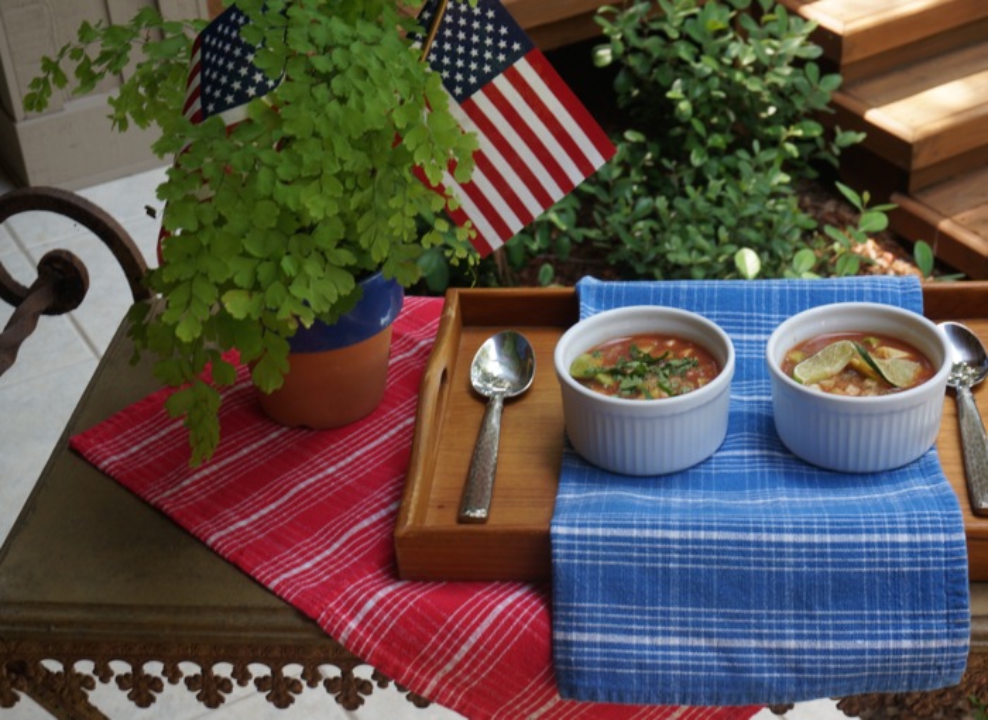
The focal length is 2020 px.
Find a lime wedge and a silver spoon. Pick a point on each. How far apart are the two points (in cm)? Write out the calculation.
Lime wedge: at (892, 366), depth ≈ 126.1 cm
Silver spoon: at (496, 386), depth ≈ 137.3 cm
Gap across the image ≈ 24.8 cm
Depth gap = 137.3 - 126.1 = 11.2 cm
Distance = √(gap across the image² + depth gap²) = √(24.8² + 11.2²) = 27.2 cm
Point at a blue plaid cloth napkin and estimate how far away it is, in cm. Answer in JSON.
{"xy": [754, 545], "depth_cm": 120.1}
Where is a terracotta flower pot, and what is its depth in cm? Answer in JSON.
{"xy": [339, 363], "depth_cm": 134.8}
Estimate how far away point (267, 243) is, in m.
1.196
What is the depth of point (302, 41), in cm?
118.4
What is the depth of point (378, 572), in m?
1.265
